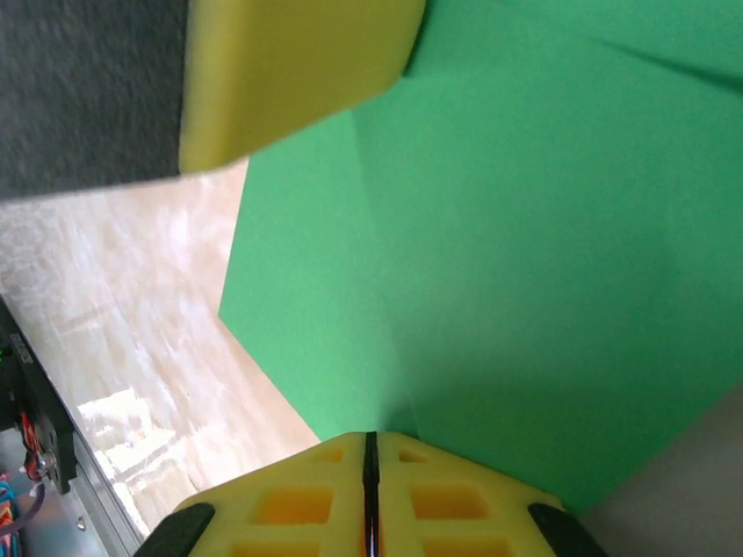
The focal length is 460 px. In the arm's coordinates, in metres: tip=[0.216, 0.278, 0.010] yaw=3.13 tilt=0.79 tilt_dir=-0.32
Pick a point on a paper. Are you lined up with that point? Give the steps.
Paper: pixel (511, 267)
Where the gripper would land if lowered straight down: (382, 451)
Offset right in the picture ≈ 0.026 m
Offset up in the picture ≈ 0.042 m
Picture right, in the arm's axes = (cos(yaw), sin(yaw)) = (cos(3.13), sin(3.13)) = (-1.000, 0.012)
Picture up, in the arm's axes = (-sin(yaw), cos(yaw)) = (-0.012, -1.000)
Move = offset right * picture right + offset up * picture up = 0.026 * (-1.000, 0.012) + 0.042 * (-0.012, -1.000) = (-0.027, -0.042) m
Goal = tip + move = (0.216, 0.278) + (-0.027, -0.042) = (0.189, 0.236) m
Distance to move = sqrt((-0.027)^2 + (-0.042)^2) = 0.050 m
Lined up (within 0.02 m)? 0.050 >= 0.02, so no
